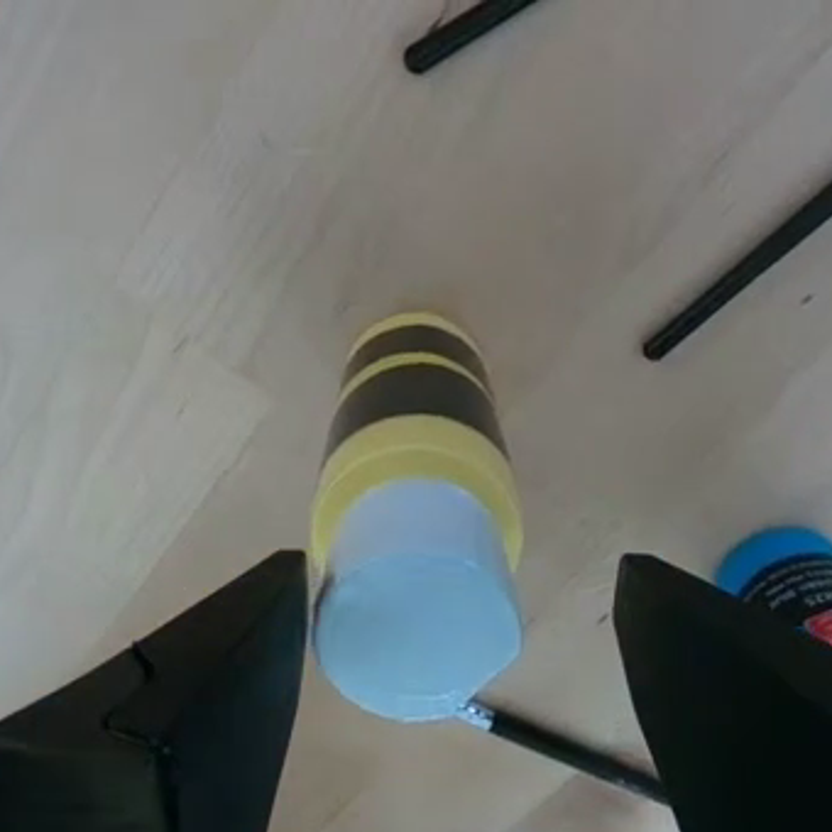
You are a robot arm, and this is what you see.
Q1. Could you tell me the side and height adjustment to line the gripper up with the yellow bottle located at column 414, row 520 (centimetres)? Roughly is fine.
A1. left 1cm, then up 1cm

